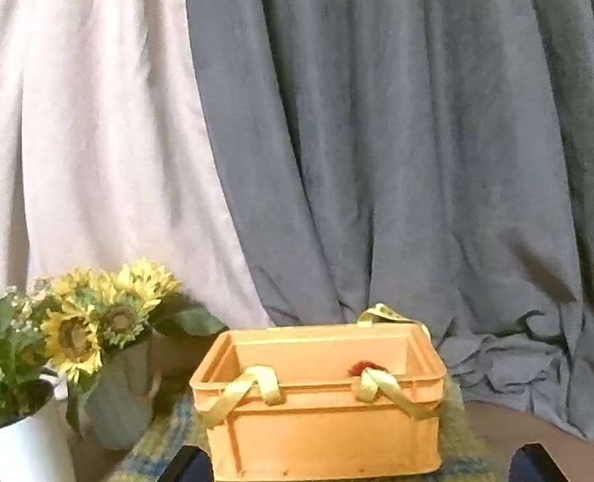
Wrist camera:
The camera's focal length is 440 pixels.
(1) Can you tell if point 64,11 is closer to the camera than the orange plastic crate seen at 324,418?
Solution: no
(2) Can you tell if point 150,415 is closer to the camera than point 304,463?
Solution: no
(3) Can you tell if point 393,39 is closer to the camera than point 185,3?
Solution: yes
(4) does point 380,255 exceed 1000 mm in distance from the camera
Solution: no
(5) Tell me if point 119,46 is beyond 1000 mm from the camera.
Solution: no
